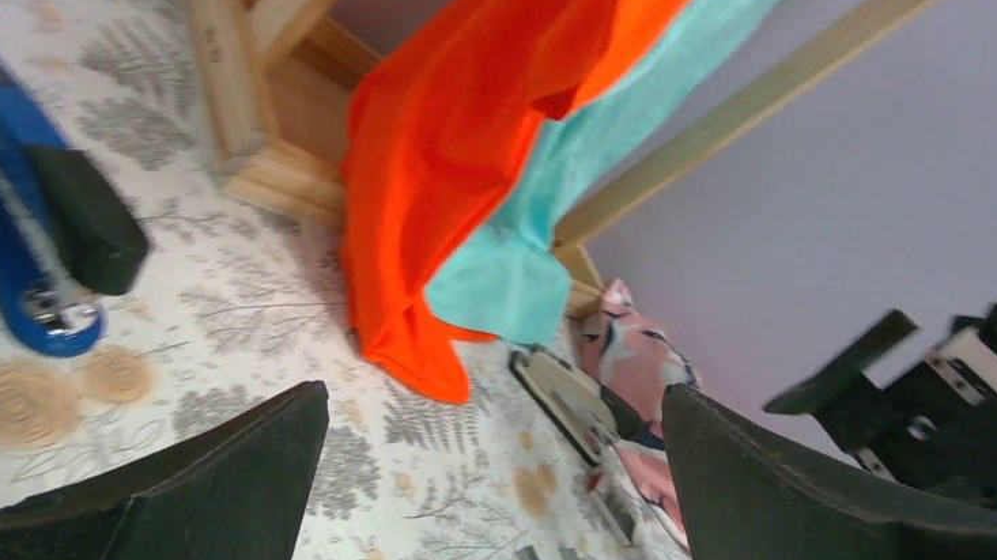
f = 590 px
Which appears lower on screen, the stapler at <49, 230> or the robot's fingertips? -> In the photo, the robot's fingertips appear lower than the stapler at <49, 230>.
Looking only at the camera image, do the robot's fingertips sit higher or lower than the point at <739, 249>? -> In the camera image, the robot's fingertips appear lower than the point at <739, 249>.
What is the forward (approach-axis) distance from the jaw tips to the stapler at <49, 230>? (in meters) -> I'd say 0.092 meters.
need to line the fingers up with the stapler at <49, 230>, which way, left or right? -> My answer: left.
